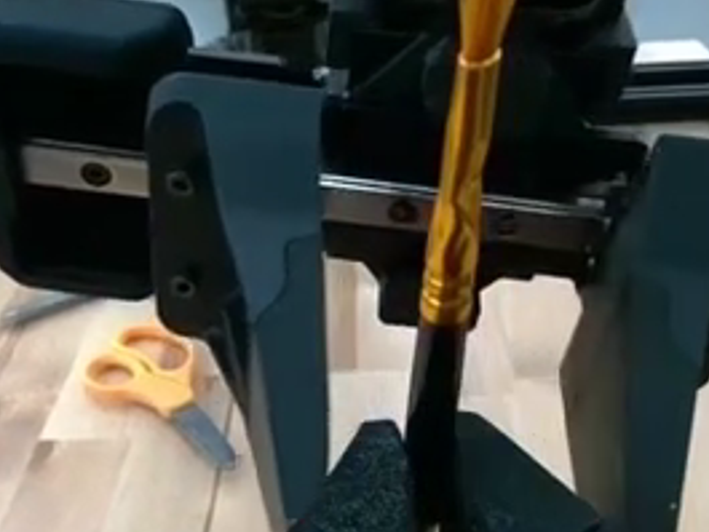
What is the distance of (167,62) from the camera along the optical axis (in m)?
0.156

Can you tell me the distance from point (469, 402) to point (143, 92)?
0.864ft

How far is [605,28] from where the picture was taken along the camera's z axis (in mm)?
172

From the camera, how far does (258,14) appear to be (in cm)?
60.2

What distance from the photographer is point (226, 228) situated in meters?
0.138

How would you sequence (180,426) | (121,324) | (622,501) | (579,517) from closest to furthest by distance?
1. (579,517)
2. (622,501)
3. (180,426)
4. (121,324)

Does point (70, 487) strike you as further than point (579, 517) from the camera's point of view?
Yes

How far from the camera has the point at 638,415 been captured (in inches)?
4.92

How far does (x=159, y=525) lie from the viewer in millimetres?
339

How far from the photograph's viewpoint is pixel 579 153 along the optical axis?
6.67 inches

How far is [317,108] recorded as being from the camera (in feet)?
0.478

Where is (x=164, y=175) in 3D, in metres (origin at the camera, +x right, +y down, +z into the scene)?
(-0.033, -0.016, 0.151)

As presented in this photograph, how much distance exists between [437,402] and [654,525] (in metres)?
0.038

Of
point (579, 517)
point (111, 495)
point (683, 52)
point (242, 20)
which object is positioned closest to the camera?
point (579, 517)

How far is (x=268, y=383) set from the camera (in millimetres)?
121

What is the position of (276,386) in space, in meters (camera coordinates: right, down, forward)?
(-0.011, 0.017, 0.121)

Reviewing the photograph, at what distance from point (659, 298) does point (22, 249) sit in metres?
0.125

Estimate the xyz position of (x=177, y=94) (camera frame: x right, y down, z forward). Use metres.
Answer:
(-0.029, -0.028, 0.143)

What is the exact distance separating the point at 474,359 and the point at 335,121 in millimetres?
270

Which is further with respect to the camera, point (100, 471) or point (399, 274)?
point (100, 471)

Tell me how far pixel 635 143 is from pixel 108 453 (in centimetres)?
28.4

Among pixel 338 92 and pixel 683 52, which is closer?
pixel 338 92

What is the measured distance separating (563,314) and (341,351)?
0.116 meters
